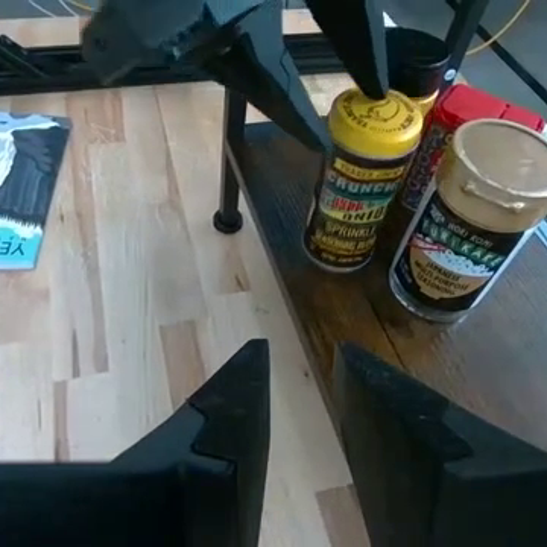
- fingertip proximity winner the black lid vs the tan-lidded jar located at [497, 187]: the tan-lidded jar
